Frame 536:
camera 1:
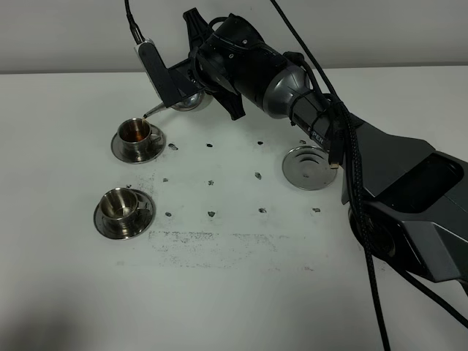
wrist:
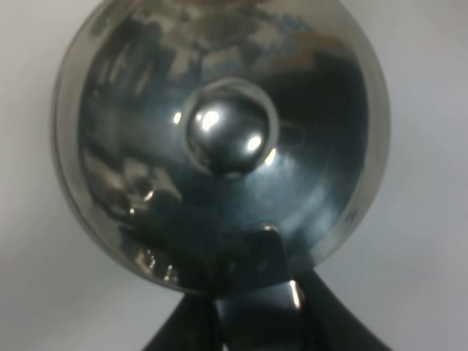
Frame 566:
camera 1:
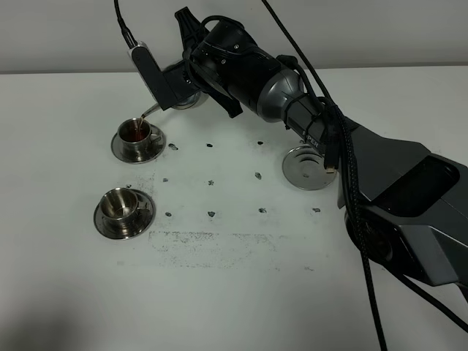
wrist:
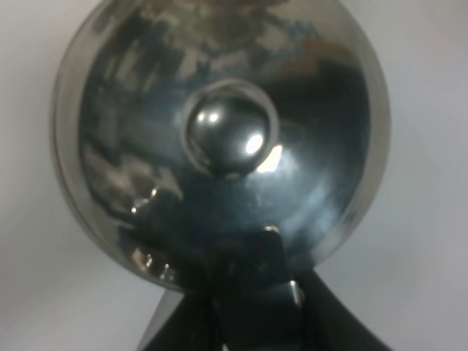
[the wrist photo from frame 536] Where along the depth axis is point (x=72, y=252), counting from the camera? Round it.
0.24 m
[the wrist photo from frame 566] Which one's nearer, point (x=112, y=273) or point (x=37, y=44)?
point (x=37, y=44)
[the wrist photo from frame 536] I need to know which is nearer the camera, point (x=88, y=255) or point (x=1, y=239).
point (x=1, y=239)
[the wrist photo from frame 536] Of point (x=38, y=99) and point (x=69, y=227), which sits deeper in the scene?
point (x=69, y=227)
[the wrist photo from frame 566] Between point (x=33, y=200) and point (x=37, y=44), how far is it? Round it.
0.07 m
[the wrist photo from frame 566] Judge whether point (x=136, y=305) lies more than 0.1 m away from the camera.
yes
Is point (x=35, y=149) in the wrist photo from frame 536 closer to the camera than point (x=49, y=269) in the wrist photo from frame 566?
yes
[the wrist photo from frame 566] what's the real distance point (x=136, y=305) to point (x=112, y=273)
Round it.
0.05 m
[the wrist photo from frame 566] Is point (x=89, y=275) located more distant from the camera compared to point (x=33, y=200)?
yes
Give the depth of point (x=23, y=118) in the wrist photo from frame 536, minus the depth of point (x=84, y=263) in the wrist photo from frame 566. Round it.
-0.07 m
